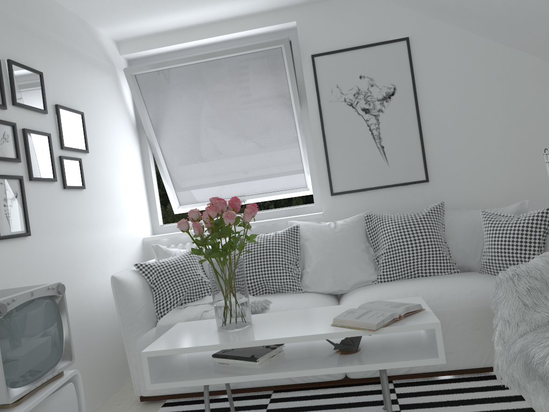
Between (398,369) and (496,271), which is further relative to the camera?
(496,271)

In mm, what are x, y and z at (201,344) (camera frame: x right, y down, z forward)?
(-301, 570, 1955)

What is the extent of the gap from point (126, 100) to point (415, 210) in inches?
94.8

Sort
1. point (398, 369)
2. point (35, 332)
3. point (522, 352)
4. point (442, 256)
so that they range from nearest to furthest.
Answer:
point (522, 352) → point (35, 332) → point (398, 369) → point (442, 256)

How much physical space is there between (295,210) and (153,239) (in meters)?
1.14

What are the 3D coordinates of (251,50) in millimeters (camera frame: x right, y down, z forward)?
(-173, -1158, 3534)

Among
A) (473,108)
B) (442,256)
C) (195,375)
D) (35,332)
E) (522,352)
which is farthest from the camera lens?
(473,108)

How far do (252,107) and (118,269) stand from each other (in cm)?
161

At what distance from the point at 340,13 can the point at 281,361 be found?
2.64 m

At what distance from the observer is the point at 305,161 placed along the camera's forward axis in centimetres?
399

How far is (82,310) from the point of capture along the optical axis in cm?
279

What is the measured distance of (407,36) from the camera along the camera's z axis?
349cm

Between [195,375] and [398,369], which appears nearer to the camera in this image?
[195,375]

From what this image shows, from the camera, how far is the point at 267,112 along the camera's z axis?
12.5 ft

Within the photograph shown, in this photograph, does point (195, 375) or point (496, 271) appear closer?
point (195, 375)

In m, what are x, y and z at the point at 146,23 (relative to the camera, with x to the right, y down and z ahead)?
(-0.94, -1.34, 3.51)

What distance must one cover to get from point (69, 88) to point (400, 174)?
2.34 metres

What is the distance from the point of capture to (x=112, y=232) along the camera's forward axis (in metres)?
3.28

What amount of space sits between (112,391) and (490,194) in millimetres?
2905

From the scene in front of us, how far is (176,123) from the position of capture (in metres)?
3.90

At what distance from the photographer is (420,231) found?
2.99m

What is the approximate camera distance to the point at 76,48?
3.14 meters

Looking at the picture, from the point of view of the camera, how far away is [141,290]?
289cm
